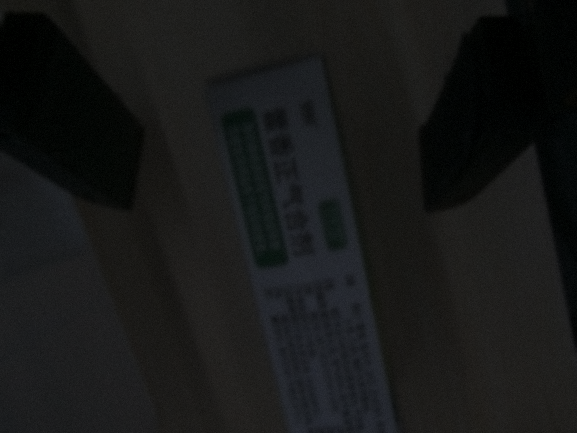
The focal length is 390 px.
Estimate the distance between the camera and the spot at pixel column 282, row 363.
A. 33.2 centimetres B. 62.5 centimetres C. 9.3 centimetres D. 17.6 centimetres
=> C.
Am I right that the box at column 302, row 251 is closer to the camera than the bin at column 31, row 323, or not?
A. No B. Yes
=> B.
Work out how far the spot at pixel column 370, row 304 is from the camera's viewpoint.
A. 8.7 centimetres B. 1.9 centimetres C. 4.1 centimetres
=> A.
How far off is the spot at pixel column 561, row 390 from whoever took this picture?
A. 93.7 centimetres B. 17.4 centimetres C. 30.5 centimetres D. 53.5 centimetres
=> B.
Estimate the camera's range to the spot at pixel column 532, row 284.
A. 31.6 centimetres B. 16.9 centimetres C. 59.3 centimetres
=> B.
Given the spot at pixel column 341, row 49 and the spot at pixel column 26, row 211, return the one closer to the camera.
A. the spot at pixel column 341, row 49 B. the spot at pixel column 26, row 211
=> B.
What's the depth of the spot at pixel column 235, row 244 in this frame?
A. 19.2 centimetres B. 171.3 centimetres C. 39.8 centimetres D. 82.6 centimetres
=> A.
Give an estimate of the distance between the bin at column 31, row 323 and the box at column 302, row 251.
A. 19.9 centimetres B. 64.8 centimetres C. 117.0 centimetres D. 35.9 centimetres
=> A.
